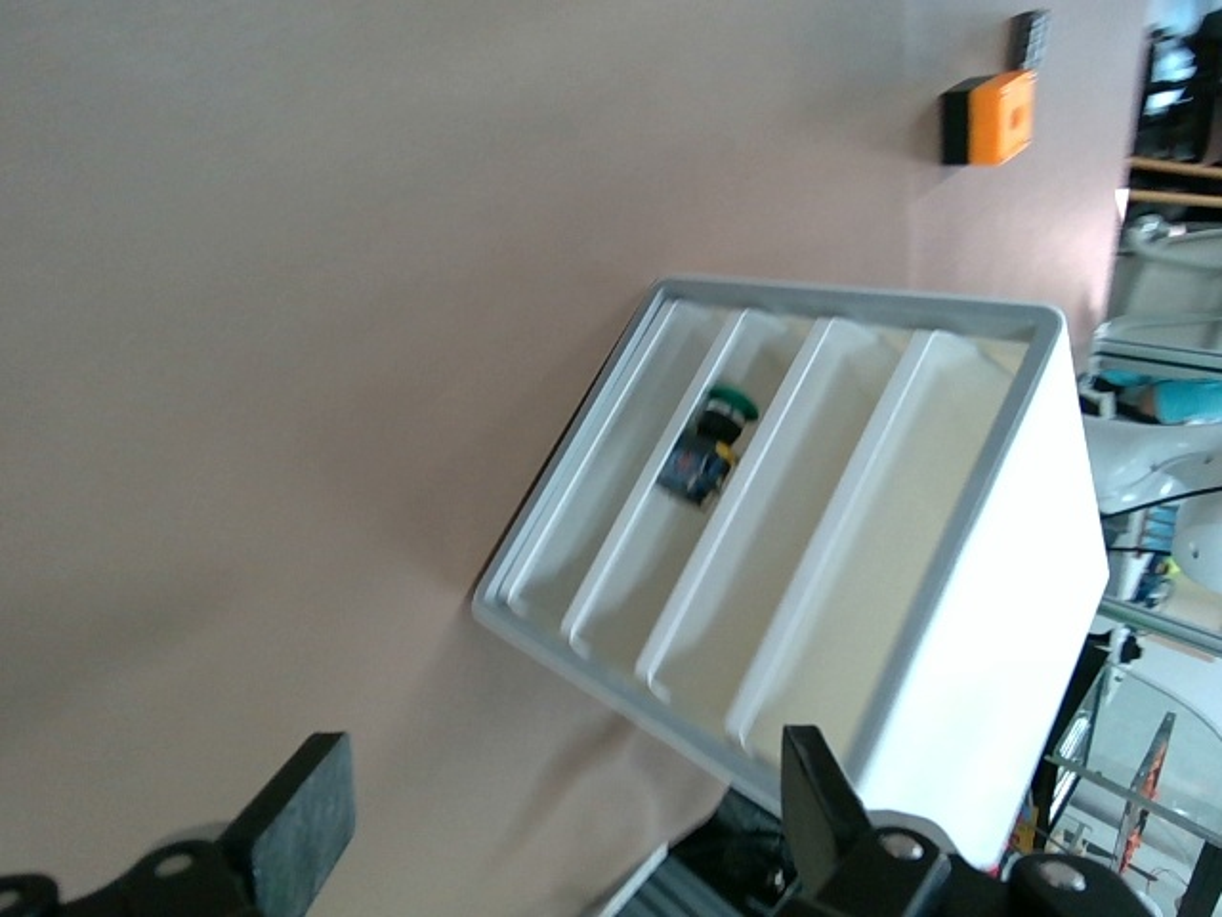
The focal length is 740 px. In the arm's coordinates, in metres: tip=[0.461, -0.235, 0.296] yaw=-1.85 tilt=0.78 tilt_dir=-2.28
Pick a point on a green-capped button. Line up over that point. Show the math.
Green-capped button: at (703, 444)
Going straight down, the gripper lands at: (195, 432)
Gap right in the image: about 0.265 m
Gap up in the image: about -0.050 m
Image right, in the arm's axes = (cos(yaw), sin(yaw)) = (cos(-1.85), sin(-1.85)) = (-0.276, -0.961)
Image up, in the arm's axes = (-sin(yaw), cos(yaw)) = (0.961, -0.276)
Move = gap right * image right + gap up * image up = 0.265 * (-0.276, -0.961) + (-0.050) * (0.961, -0.276) = (-0.121, -0.241) m
New position = tip + move = (0.461, -0.235) + (-0.121, -0.241) = (0.340, -0.476) m
Length of the move = sqrt((-0.121)^2 + (-0.241)^2) = 0.270 m
Lined up before moving (within 0.02 m)? 0.270 >= 0.02, so no
